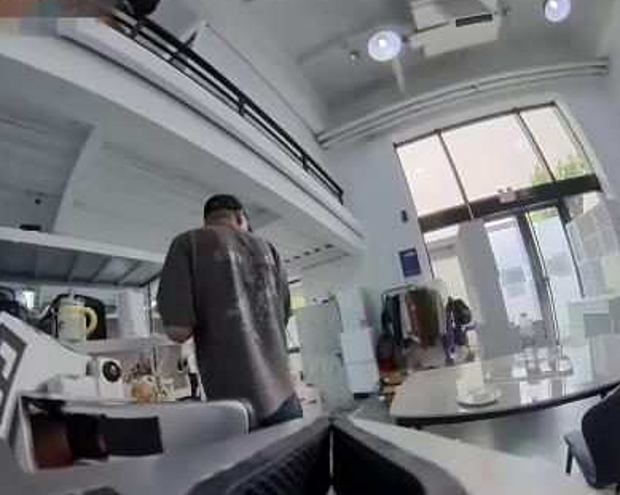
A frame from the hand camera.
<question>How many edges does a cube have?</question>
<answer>12 edges</answer>
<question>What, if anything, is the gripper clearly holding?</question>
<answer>Nothing that can be clearly seen</answer>
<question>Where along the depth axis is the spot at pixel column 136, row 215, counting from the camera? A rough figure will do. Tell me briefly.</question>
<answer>About 8ft.</answer>
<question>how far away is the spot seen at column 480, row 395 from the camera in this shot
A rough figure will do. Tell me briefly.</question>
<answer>About 2ft from the camera.</answer>
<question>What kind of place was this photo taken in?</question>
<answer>A high-ceilinged indoor room</answer>
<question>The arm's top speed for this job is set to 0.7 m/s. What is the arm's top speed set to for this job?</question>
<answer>The arm's top speed is set to 0.7 m/s.</answer>
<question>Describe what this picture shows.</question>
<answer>A person in a dark cap and a loose, dark short-sleeved top stands facing away in a bright room with a table, a rack of clothes and tall windows.</answer>
